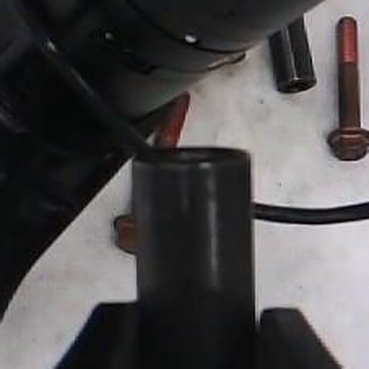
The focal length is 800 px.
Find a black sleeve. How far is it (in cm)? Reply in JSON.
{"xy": [195, 250], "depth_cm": 11.4}
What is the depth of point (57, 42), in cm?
17.5
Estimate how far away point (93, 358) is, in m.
0.10
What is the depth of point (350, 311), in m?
0.34
